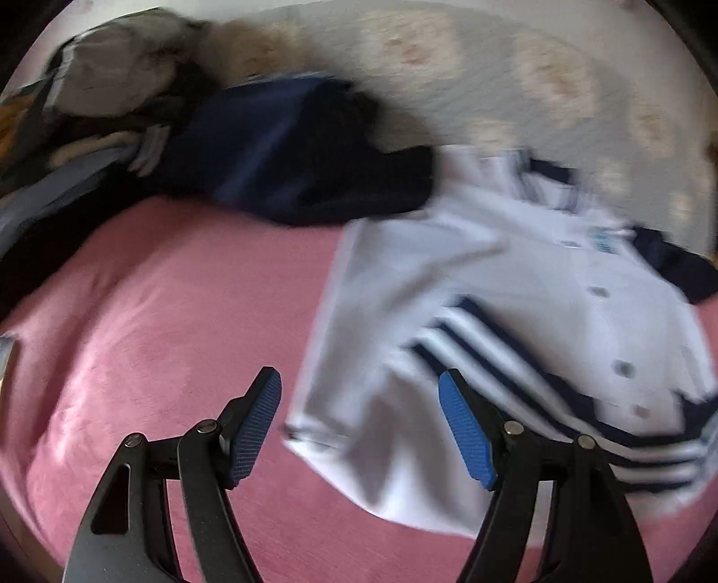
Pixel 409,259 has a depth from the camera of 25.5 cm.
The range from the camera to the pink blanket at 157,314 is 19.7 cm.
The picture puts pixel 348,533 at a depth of 11.3 cm.
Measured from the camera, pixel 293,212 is 26.4 cm away.
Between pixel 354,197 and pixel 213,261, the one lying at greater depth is pixel 354,197.
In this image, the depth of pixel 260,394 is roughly 8.8 cm.
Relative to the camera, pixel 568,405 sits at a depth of 15.5 cm.
